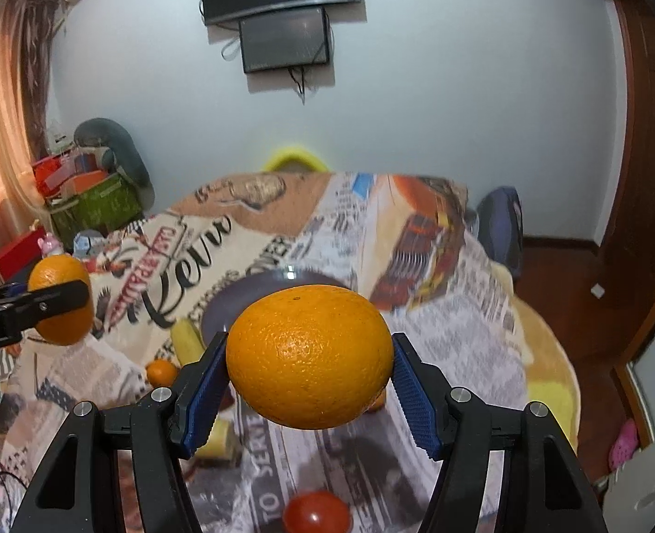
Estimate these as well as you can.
estimated depth of the surface at (345, 80) ... 112.0 centimetres
the surface at (70, 215) observed depth ... 106.6 centimetres
range to the surface at (492, 126) ... 115.1 centimetres
camera depth of the surface at (365, 491) ... 17.9 centimetres
depth reading for the surface at (302, 387) ... 8.3 centimetres
point-to-point distance the surface at (226, 363)–the surface at (466, 210) ... 70.9 centimetres
the surface at (466, 210) observed depth ... 65.9 centimetres
the surface at (226, 363) depth (from camera) ... 9.8 centimetres
